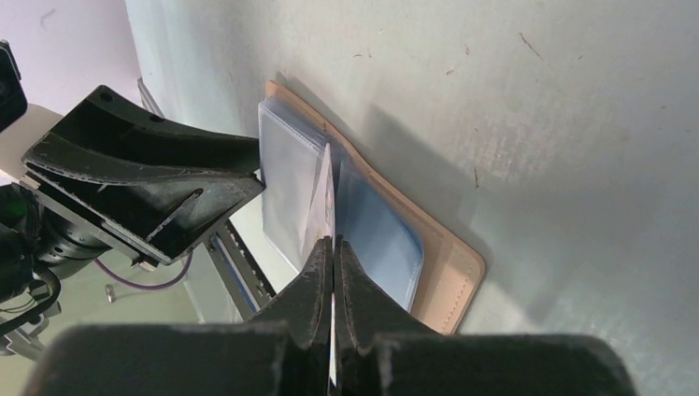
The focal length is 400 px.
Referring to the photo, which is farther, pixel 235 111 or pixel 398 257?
pixel 235 111

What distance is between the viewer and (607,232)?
0.10 metres

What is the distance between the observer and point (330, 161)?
0.17 meters

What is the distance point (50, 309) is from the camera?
0.91 m

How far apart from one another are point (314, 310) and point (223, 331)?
0.05 m

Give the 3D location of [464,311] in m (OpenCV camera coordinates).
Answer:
(0.041, 0.041, 0.144)

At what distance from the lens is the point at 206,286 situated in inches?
27.56

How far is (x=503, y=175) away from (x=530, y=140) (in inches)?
0.54

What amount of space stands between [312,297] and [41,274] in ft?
0.93

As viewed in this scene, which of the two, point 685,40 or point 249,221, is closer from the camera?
point 685,40

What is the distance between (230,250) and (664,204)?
42.4cm

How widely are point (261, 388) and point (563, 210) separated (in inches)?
3.80

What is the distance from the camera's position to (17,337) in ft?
2.52

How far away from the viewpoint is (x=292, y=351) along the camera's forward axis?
0.126ft

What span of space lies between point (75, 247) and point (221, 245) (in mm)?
230

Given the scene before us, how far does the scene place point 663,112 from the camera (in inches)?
3.17

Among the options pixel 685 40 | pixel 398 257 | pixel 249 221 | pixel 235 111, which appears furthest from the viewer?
pixel 249 221

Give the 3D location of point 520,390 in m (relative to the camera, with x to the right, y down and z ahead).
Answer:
(0.013, 0.014, 0.030)

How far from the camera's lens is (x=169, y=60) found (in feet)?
1.53

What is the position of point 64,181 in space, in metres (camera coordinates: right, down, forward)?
(-0.156, -0.009, 0.214)

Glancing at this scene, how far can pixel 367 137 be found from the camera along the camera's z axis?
0.17 metres

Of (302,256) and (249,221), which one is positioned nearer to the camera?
(302,256)

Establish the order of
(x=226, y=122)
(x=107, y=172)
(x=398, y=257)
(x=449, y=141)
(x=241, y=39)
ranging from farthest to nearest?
(x=226, y=122) → (x=241, y=39) → (x=107, y=172) → (x=398, y=257) → (x=449, y=141)
